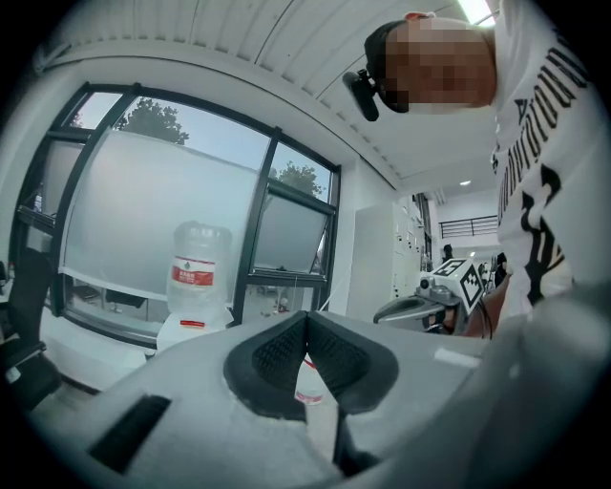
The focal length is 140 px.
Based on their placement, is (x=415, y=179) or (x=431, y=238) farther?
(x=431, y=238)

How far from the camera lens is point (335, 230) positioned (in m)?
1.66

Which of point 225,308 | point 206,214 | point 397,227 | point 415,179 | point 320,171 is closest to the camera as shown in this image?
point 225,308

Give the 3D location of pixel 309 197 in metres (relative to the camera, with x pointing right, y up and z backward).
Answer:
(0.044, 0.473, -1.491)

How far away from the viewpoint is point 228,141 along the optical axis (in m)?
1.10

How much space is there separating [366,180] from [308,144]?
858 millimetres

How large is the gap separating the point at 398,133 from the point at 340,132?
76.8 centimetres

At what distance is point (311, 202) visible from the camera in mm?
1506

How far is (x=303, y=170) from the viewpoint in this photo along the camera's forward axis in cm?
159.9

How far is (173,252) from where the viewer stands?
1.614 ft

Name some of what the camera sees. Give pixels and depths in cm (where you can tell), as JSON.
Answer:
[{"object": "red label", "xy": [196, 276], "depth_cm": 48.9}, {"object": "tall dark-framed window", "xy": [277, 239]}]

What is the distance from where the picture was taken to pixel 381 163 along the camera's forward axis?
1.92 m

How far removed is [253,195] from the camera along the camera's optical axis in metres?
1.19

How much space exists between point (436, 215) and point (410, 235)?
661.1 cm

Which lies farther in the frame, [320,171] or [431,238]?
[431,238]

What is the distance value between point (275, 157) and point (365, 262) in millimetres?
1403

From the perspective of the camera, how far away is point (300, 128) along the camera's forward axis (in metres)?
1.33

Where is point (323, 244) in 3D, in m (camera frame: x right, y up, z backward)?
(0.209, -0.028, -1.708)
